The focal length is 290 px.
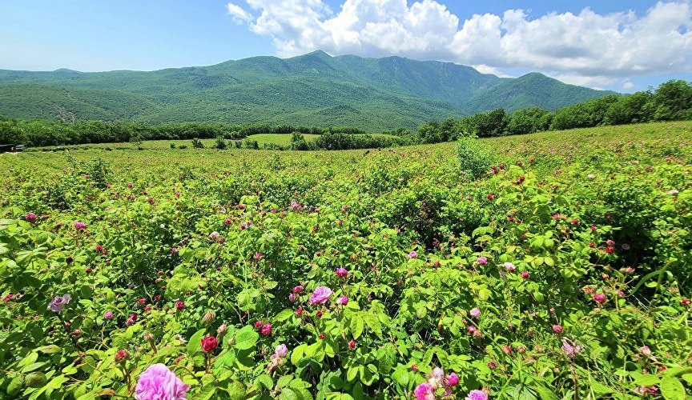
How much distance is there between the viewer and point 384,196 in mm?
6730

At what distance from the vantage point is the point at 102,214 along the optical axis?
5223 mm

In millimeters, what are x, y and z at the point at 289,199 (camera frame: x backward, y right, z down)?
(-8930, -1759, -12)

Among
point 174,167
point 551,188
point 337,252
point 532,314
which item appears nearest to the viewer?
point 532,314

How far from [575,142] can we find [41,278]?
26159mm

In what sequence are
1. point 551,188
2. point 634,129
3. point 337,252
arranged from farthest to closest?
1. point 634,129
2. point 551,188
3. point 337,252

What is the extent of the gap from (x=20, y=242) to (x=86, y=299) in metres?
0.67

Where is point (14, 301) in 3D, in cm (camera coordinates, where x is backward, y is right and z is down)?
(-239, -277, 85)

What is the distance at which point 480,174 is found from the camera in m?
10.4

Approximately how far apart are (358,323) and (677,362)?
6.06 ft

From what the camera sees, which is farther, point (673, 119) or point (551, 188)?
point (673, 119)

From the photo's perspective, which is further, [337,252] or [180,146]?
[180,146]

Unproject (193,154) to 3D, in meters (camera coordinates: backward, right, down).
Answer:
(-52.69, -28.05, -8.32)

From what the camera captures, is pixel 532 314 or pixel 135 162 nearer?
pixel 532 314

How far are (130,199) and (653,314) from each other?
289 inches

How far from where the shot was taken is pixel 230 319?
275 centimetres

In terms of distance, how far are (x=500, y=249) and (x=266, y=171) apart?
32.5ft

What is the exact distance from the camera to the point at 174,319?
8.13ft

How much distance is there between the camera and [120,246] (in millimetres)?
3703

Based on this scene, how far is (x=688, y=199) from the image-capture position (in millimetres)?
3861

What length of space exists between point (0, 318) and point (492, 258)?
12.9 ft

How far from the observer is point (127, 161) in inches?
1586

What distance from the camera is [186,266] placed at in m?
3.04
